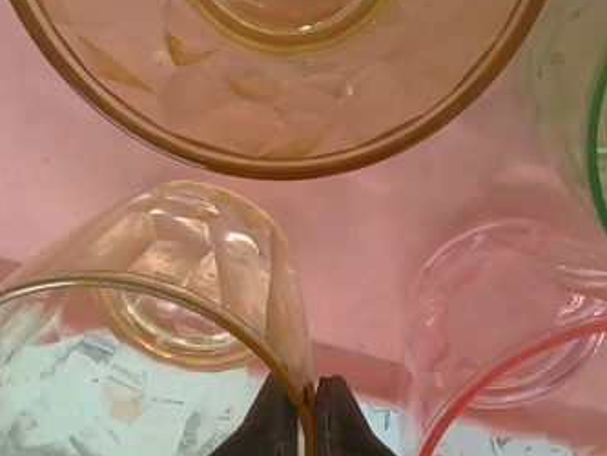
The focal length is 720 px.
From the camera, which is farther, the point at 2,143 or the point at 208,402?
the point at 2,143

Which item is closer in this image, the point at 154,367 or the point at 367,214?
the point at 154,367

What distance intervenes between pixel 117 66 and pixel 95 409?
0.283 ft

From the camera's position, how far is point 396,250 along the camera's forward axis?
21.7 cm

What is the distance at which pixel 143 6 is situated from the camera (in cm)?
19.5

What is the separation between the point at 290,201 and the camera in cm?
21.2

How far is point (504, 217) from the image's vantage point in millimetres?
214

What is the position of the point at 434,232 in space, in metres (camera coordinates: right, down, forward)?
(0.039, 0.002, 0.215)

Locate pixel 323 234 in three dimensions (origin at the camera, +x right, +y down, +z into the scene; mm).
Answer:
(6, 2, 215)

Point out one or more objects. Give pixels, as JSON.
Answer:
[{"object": "smaller amber glass", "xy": [97, 391]}, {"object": "wide amber glass", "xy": [281, 28]}]

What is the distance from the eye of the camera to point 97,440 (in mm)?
162

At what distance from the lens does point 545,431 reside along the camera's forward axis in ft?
0.77

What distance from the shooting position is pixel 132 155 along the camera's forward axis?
208 millimetres

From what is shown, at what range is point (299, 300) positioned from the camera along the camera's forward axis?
218 mm

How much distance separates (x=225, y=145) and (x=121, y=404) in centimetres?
8.6

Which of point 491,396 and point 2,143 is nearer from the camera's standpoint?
point 2,143

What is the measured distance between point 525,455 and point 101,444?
154mm
